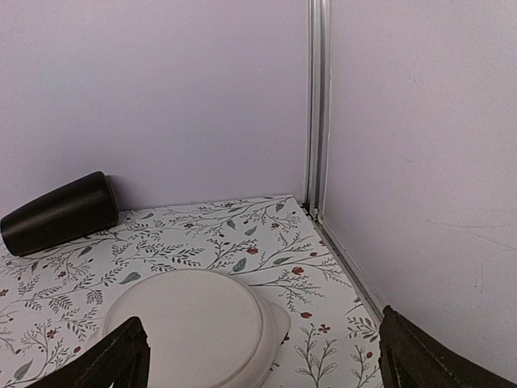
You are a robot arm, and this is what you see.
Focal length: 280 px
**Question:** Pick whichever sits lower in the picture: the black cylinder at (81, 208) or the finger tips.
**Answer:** the finger tips

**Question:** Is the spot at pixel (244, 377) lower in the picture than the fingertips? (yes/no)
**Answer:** yes

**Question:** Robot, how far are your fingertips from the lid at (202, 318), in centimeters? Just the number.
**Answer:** 17.2

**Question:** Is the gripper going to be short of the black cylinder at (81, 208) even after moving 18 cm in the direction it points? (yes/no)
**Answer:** yes

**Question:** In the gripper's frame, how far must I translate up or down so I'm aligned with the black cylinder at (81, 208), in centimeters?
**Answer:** 9.6 down

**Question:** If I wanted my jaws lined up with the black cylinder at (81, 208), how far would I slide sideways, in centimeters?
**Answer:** 28.3 to the left

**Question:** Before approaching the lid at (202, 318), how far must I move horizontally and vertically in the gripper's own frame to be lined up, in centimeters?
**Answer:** 5.5 to the left, 12.4 down

